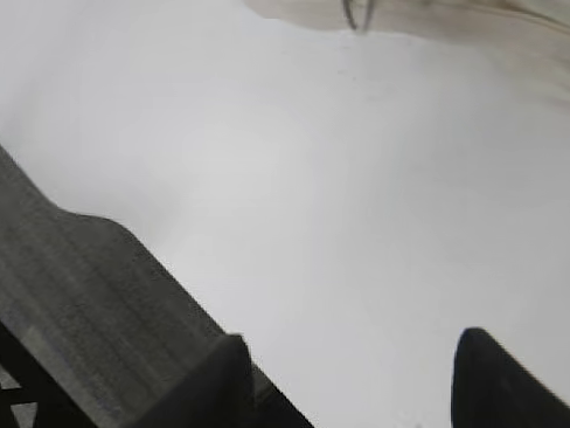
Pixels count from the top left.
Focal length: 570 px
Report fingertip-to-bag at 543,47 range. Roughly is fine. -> 0.18 m
